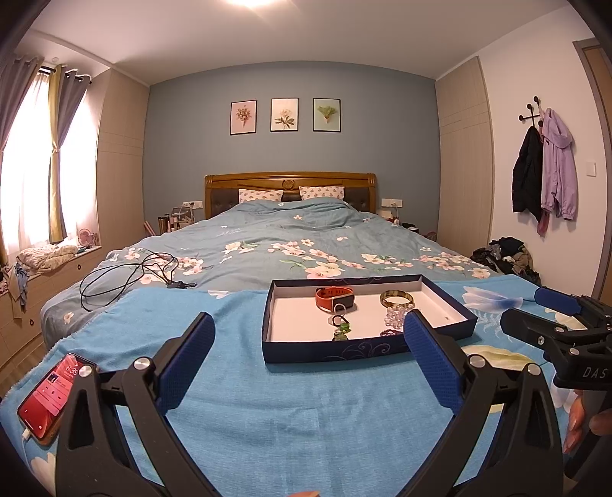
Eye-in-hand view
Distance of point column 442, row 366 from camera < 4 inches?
yes

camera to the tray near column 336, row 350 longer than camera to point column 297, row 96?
no

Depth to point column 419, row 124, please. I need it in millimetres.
2274 millimetres

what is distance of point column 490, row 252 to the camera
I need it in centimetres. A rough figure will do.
140 centimetres

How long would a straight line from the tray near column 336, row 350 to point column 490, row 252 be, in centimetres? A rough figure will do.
178 centimetres

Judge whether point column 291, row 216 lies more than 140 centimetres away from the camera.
yes

